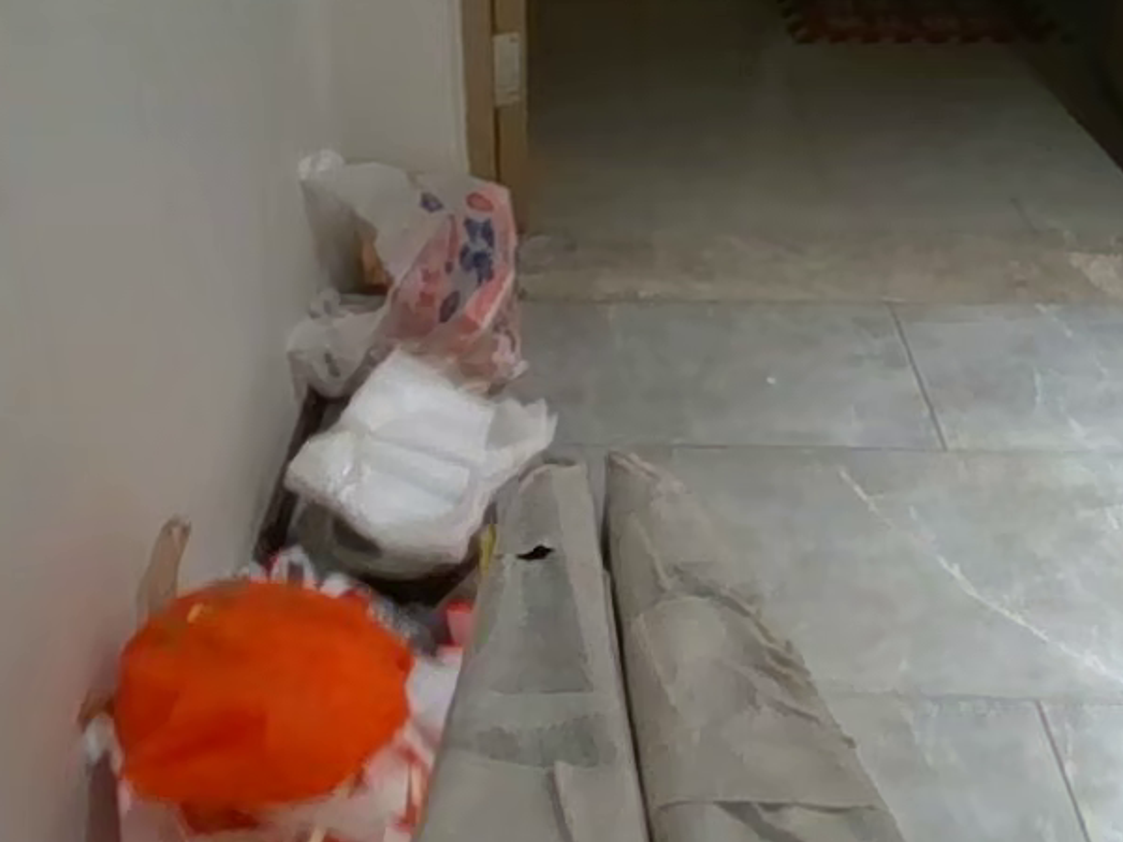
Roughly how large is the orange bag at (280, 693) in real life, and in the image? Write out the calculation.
True size ≈ 19.1 cm
Edge pixels: (112, 702), (405, 687)
Size in pixels = sqrt((405 - 112)^2 + (702 - 687)^2) = 293 px
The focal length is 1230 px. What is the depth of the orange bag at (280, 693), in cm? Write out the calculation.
Distance from the camera = focal length * true size / size in pixels = 1230 * 19.1 / 293 = 80.2 cm
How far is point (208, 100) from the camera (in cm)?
106.9
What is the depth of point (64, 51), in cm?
76.9
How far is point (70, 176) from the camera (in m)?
0.781
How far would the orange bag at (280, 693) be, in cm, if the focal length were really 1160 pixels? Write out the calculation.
Distance from the camera = focal length * true size / size in pixels = 1160 * 19.1 / 293 = 75.6 cm
